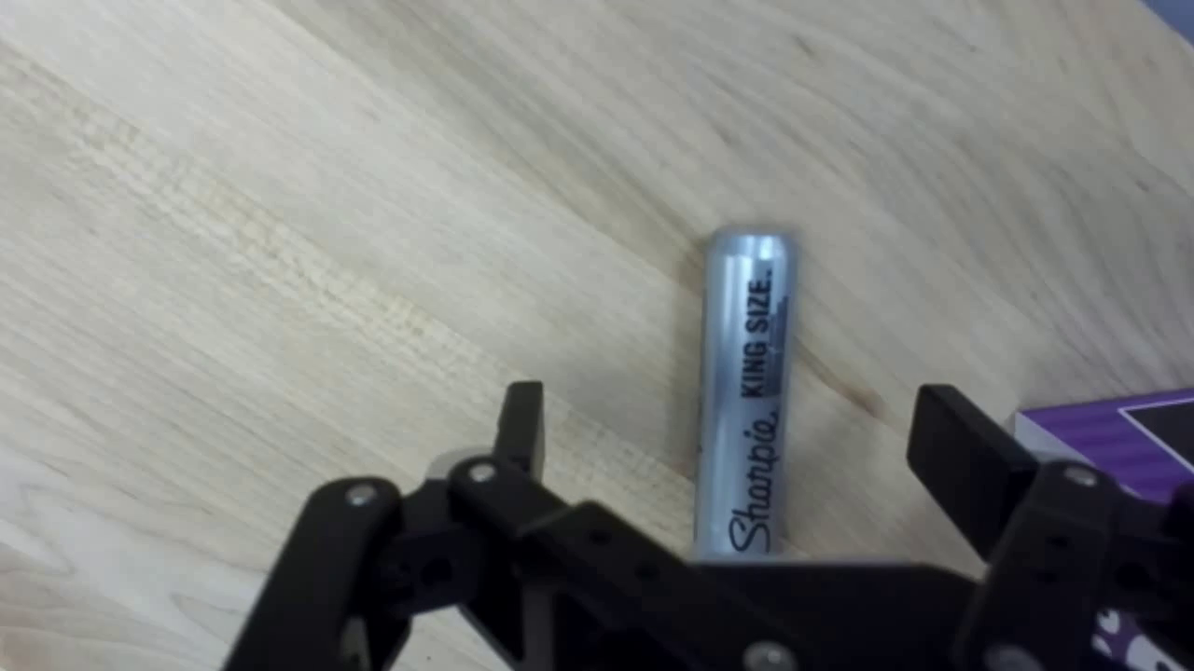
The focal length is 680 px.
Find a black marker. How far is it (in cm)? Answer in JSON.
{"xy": [746, 402], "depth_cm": 15.7}
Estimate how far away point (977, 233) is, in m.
0.165
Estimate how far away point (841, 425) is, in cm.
18.0
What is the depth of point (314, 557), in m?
0.092
